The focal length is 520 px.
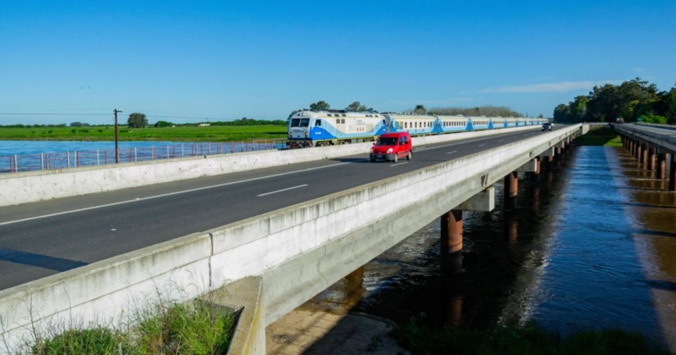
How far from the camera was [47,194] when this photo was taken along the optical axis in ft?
49.1

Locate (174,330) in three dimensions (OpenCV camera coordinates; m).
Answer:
(-1.72, 1.61, 5.48)

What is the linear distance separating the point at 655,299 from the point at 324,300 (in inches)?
398

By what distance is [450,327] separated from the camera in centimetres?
1314

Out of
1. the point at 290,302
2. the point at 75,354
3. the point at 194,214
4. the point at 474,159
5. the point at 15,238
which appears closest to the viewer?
the point at 75,354

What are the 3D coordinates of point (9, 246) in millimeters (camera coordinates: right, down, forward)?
(-5785, 1215, 9164)

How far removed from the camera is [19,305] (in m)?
4.54

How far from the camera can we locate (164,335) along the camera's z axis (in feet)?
18.0

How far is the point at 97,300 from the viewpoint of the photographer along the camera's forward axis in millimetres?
5227

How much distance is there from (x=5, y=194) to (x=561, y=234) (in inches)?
899

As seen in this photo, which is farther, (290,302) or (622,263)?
(622,263)

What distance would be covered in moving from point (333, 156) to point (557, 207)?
14.6 metres

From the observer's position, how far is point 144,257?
18.7 feet

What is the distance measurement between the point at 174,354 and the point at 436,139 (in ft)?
165

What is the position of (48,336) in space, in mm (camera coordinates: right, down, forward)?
(-2642, 1446, 4746)

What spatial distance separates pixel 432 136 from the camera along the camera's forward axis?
52.9m

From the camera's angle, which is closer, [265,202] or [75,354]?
[75,354]

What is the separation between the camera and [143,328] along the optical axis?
5.42 m

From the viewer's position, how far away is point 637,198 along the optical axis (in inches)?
1395

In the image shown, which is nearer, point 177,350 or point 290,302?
point 177,350

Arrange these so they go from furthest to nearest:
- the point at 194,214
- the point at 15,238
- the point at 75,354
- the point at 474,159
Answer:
the point at 474,159
the point at 194,214
the point at 15,238
the point at 75,354

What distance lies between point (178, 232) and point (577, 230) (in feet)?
71.5

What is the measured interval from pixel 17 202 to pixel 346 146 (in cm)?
2447
